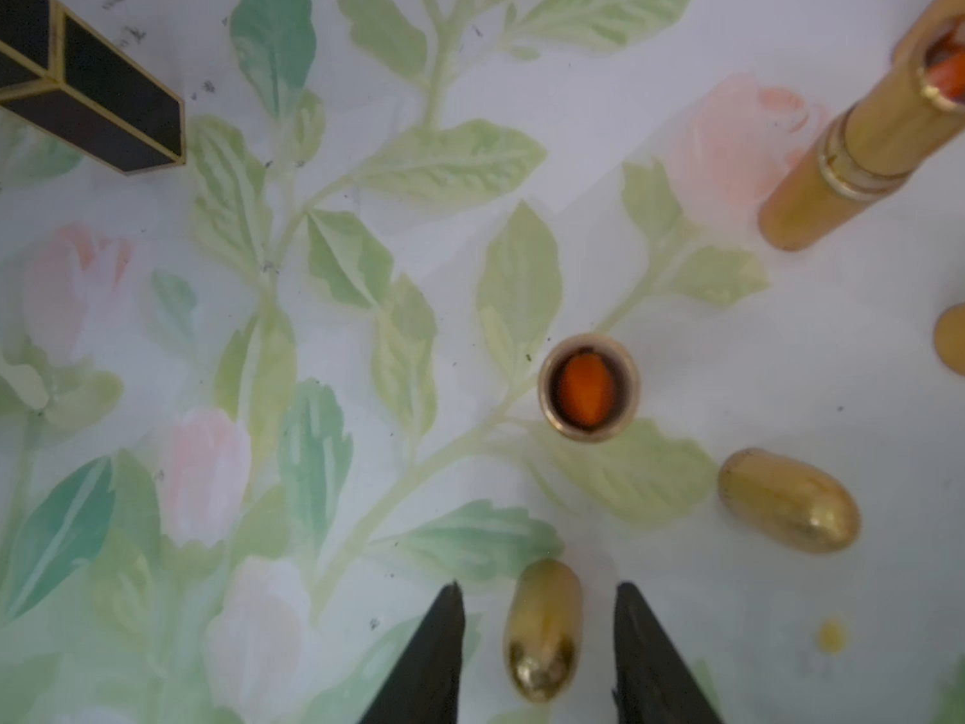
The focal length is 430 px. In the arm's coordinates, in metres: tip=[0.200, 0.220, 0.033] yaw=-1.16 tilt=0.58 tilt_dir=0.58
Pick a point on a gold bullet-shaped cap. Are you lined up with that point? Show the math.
Gold bullet-shaped cap: at (542, 627)
Where the gripper would land: (542, 588)
Offset right in the image ≈ 0.000 m
Offset up in the image ≈ -0.004 m
Image right, in the arm's axes = (cos(yaw), sin(yaw)) = (cos(-1.16), sin(-1.16)) = (0.399, -0.917)
Image up, in the arm's axes = (-sin(yaw), cos(yaw)) = (0.917, 0.399)
Move = offset right * image right + offset up * image up = 0.000 * (0.399, -0.917) + (-0.004) * (0.917, 0.399) = (-0.004, -0.002) m
Target = tip + move = (0.200, 0.220) + (-0.004, -0.002) = (0.196, 0.218) m
Distance to move = sqrt((-0.004)^2 + (-0.002)^2) = 0.004 m
Lined up (within 0.02 m)? 0.004 < 0.02, so yes
